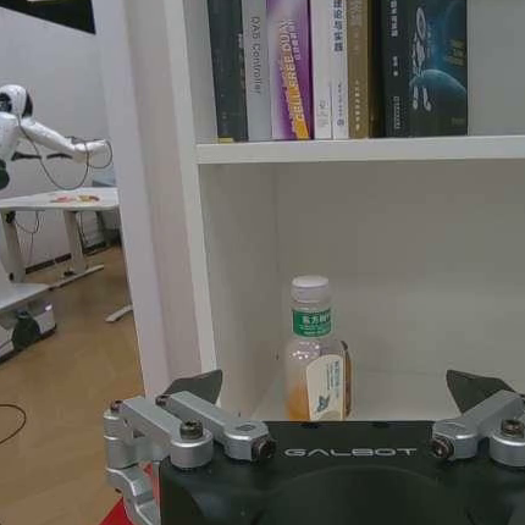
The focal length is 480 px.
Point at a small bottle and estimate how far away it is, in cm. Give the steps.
Position in the image: (318, 371)
Edge pixels: (285, 348), (346, 348)
Apparent size = 346 - 285 = 61 px
True size ~ 6.7 cm
Distance from the camera = focal length * true size / apparent size = 480 * 6.7 / 61 = 52.7 cm
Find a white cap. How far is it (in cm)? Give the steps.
Position in the image: (313, 287)
Edge pixels: (292, 289), (329, 289)
Apparent size = 329 - 292 = 37 px
True size ~ 3.8 cm
Distance from the camera = focal length * true size / apparent size = 480 * 3.8 / 37 = 49.3 cm
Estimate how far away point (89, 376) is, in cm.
235.7
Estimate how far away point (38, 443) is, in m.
1.835
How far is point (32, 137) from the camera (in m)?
2.711
